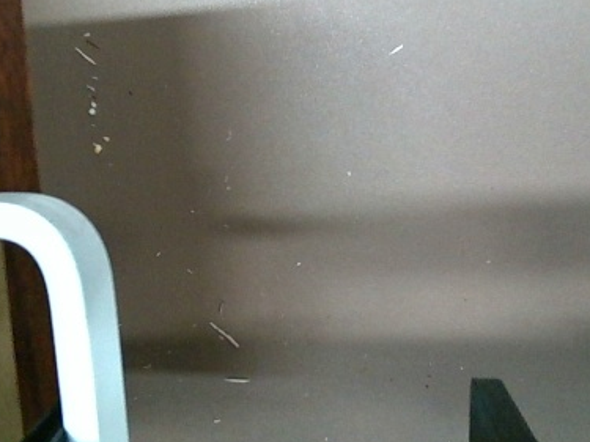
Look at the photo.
Would you say the white U-shaped bar handle at (41, 224) is less than 0.2m from the gripper's fingertips? Reply YES or NO.
=> YES
